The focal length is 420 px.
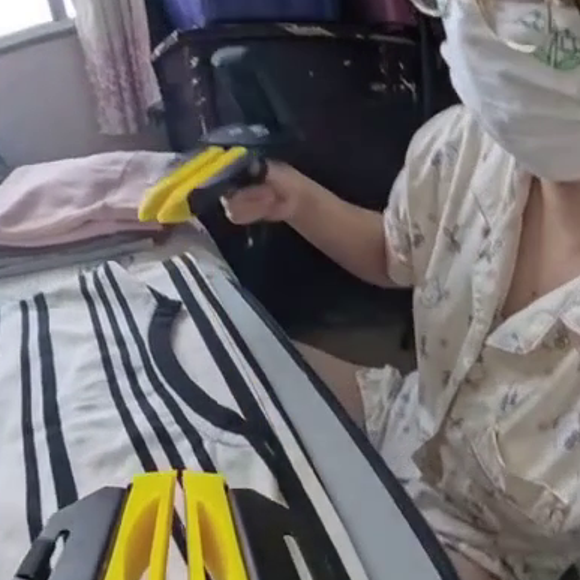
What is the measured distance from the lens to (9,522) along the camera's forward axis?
26.0 centimetres

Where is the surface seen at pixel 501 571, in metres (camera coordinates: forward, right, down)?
(0.623, 0.426, 0.455)

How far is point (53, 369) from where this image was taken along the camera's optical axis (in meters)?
0.456

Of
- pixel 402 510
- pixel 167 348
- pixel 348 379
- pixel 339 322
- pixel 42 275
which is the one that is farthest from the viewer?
pixel 339 322

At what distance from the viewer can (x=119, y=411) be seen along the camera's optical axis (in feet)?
1.277

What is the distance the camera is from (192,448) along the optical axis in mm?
349

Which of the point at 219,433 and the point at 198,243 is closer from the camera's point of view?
the point at 219,433

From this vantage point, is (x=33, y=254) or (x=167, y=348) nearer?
(x=167, y=348)

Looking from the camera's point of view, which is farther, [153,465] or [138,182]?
[138,182]

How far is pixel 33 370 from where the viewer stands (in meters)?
0.454

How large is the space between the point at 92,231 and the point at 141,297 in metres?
0.338

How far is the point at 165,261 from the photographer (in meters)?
0.741

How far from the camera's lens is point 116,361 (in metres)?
0.464

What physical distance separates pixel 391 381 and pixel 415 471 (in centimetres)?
30.0

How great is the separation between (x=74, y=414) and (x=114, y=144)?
5.713 feet

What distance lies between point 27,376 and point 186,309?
22.8 centimetres

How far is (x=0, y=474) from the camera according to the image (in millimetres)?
308

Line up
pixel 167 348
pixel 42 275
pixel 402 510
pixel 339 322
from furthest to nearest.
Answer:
pixel 339 322
pixel 42 275
pixel 167 348
pixel 402 510

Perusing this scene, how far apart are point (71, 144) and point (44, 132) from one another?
13.7cm

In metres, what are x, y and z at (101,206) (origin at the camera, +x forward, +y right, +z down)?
(0.835, -0.368, -0.193)

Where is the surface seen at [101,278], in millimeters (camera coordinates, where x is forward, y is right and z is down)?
(658, -300, -34)

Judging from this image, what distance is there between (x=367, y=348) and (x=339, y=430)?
1.321 metres

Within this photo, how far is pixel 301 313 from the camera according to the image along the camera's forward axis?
176.3cm
